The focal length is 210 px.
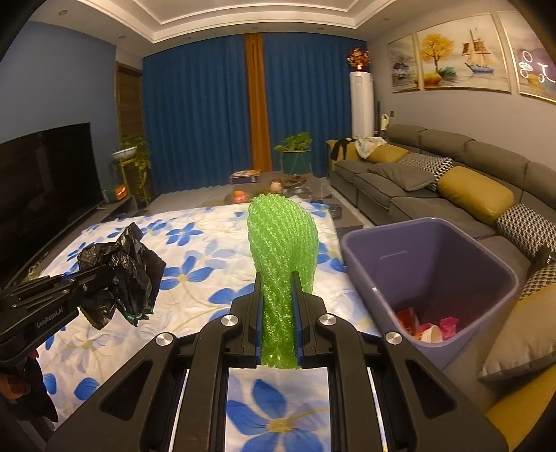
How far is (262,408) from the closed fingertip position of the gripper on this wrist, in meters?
0.127

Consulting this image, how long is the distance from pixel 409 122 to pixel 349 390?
3.015 m

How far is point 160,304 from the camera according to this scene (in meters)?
0.252

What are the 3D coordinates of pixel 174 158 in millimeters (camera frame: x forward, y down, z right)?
(2964, -1083, -1577)

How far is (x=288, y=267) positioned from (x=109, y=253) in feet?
0.495

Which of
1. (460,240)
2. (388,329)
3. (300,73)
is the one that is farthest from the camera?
(300,73)

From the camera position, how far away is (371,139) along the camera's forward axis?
232.2cm

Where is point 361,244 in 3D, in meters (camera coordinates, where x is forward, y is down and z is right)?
(0.321, 0.026, 0.134)

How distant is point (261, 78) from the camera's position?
2595mm

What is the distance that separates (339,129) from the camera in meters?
3.010

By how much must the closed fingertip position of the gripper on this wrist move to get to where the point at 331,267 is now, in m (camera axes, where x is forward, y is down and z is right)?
(0.177, 0.022, 0.080)

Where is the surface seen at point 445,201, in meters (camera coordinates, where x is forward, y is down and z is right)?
(1.241, -0.199, 1.272)

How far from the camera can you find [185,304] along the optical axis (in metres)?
0.252

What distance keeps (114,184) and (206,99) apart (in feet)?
5.838

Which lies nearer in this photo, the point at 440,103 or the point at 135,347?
the point at 135,347

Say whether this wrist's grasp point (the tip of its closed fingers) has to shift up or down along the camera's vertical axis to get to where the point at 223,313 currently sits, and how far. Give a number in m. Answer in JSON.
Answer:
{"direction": "down", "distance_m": 0.066}

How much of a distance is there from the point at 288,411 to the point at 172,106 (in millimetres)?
3574

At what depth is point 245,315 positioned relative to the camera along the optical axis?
0.261 feet

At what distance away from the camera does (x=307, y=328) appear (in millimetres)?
71

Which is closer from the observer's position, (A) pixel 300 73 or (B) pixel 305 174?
(B) pixel 305 174

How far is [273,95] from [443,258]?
314.5cm

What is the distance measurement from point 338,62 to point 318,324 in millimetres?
3713

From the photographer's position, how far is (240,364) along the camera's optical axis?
6.1 centimetres

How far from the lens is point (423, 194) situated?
1.373 meters

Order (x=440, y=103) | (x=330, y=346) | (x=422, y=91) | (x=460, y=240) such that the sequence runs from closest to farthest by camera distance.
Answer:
(x=330, y=346)
(x=460, y=240)
(x=440, y=103)
(x=422, y=91)

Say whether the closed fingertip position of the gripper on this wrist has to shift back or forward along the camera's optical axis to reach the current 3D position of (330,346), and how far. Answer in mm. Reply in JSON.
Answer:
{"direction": "back", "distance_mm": 65}

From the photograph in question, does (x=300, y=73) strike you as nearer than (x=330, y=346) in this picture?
No
